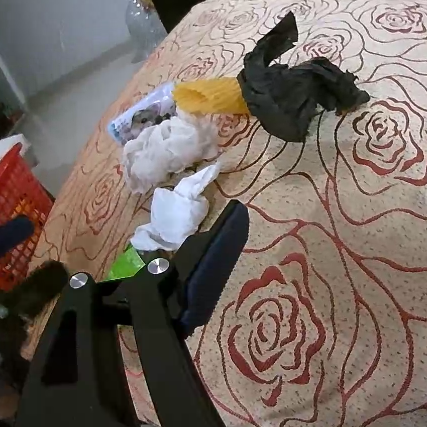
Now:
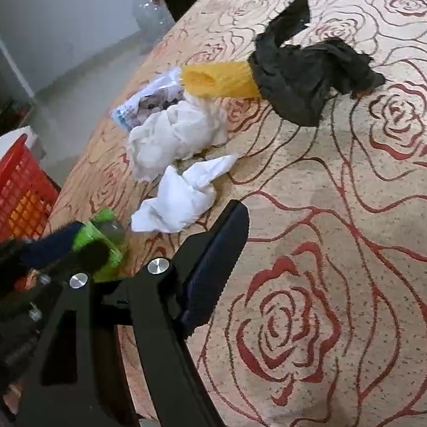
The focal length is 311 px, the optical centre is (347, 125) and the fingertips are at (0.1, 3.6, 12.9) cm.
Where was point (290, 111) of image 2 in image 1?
[277, 128]
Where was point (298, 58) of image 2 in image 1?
[286, 77]
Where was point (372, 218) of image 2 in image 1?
[355, 230]
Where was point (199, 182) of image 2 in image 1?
[193, 191]
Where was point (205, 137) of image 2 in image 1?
[196, 152]
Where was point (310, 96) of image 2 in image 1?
[296, 113]
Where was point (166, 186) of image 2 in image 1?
[160, 202]
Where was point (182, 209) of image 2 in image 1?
[179, 221]
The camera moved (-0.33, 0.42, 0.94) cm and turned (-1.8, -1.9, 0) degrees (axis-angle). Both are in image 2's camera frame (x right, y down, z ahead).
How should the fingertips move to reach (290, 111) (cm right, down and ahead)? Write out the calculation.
Match in image 1: (277, 128)
Lens distortion: small
Without the rotation = (277, 128) rotated by (1.8, 1.9, 0) degrees = (288, 118)
Parallax in y = 118 − 111 = 7 px, too small to triangulate
Depth ≈ 19.8 cm
Right of the camera = (x − centre x) × depth ÷ focal length = (290 − 347) × 19.8 ÷ 311 = -3.6 cm
Down from the camera = (y − centre y) × depth ÷ focal length = (111 − 125) × 19.8 ÷ 311 = -0.9 cm
Offset = (right, down, depth) − fingertips = (-3.6, -0.9, 19.8) − (0.1, 3.6, 12.9) = (-3.7, -4.5, 6.9) cm
Would closing now pinch that exact spot? no
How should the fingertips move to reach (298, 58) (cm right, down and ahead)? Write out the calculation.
Match in image 1: (286, 77)
Lens distortion: small
Without the rotation = (286, 77) rotated by (1.8, 1.9, 0) degrees = (296, 67)
Parallax in y = 67 − 58 = 9 px, too small to triangulate
Depth ≈ 18.3 cm
Right of the camera ≈ -2.9 cm
Down from the camera ≈ -4.1 cm
Offset = (right, down, depth) − fingertips = (-2.9, -4.1, 18.3) − (0.1, 3.6, 12.9) = (-3.0, -7.7, 5.4) cm
Would closing now pinch that exact spot? no
